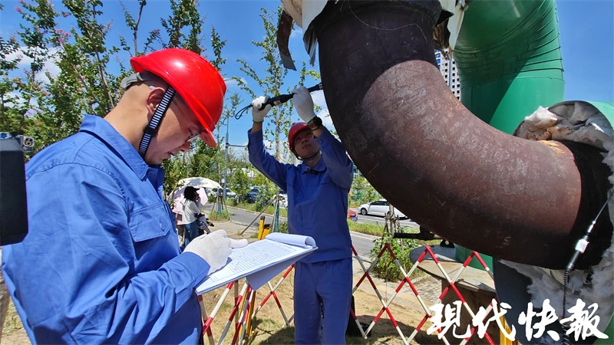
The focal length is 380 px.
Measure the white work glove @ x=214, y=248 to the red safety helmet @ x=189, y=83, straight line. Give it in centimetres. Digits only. 39.2
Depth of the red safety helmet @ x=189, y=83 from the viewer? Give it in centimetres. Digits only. 83.5
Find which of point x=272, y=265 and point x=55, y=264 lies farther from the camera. point x=272, y=265
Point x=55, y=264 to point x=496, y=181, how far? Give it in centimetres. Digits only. 74.7
